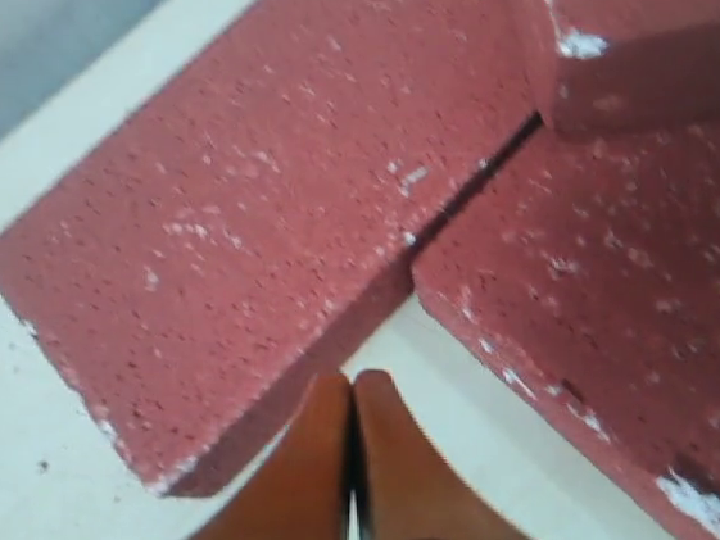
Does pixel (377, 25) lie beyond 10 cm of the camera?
yep
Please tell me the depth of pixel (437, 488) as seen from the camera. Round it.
Close to 8 cm.
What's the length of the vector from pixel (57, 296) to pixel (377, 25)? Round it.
The distance is about 16 cm.
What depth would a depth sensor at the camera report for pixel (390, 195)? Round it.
Maybe 22 cm.
